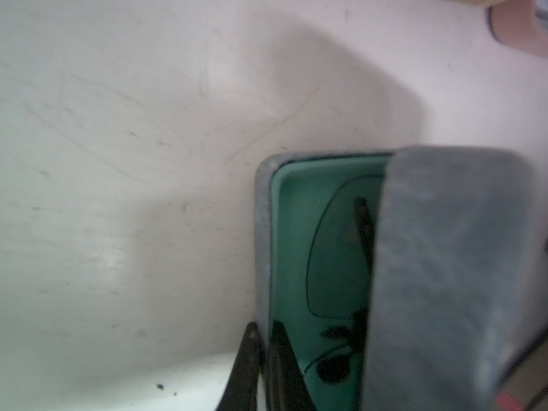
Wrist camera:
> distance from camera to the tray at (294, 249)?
8.9 cm
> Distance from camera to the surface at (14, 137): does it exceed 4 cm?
Yes
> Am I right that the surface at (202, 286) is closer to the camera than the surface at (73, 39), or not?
No
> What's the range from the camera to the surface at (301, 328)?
9.7 cm
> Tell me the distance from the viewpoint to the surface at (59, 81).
6.1 cm
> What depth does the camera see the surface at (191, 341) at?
9.2 cm
